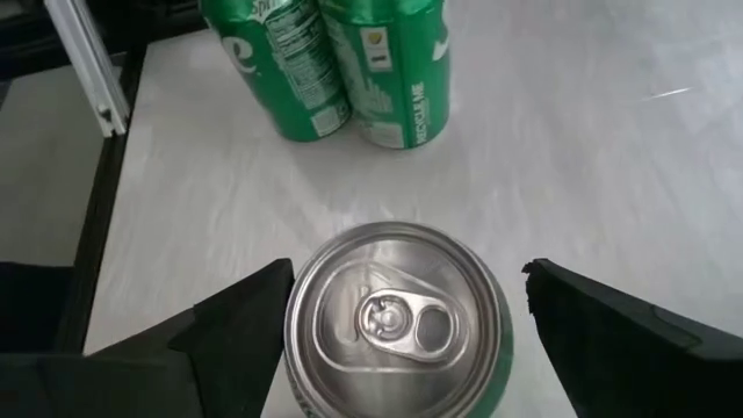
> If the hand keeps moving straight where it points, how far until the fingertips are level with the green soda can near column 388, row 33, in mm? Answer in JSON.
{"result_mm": 98}
